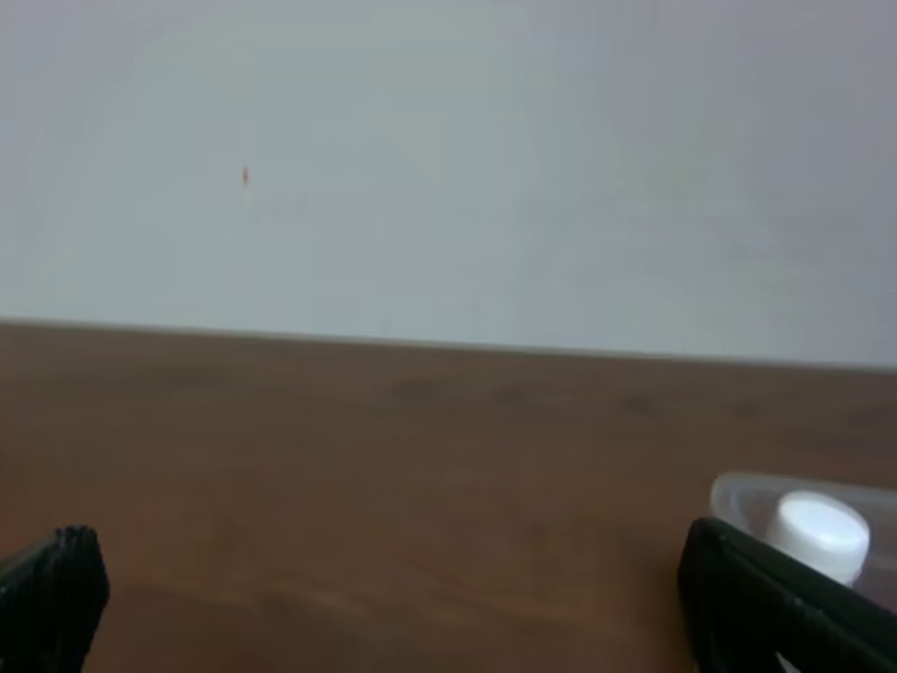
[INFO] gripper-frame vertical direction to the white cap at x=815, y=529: down
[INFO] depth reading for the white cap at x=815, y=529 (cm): 23.0
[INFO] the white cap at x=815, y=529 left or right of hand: right
